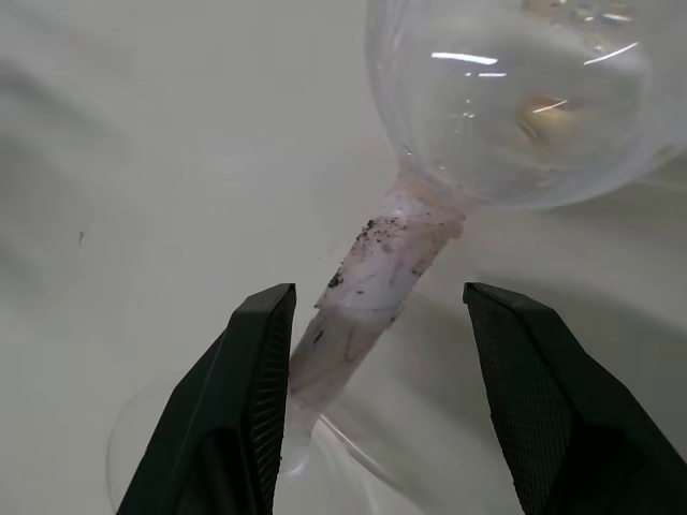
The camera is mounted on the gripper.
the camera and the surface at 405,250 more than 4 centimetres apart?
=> yes
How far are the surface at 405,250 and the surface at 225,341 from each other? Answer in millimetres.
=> roughly 42 millimetres
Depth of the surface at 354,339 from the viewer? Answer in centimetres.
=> roughly 9.5 centimetres
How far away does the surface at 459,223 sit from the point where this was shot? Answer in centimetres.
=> roughly 10.1 centimetres
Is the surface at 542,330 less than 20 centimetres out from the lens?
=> yes
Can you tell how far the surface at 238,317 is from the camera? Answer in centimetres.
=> roughly 7.7 centimetres
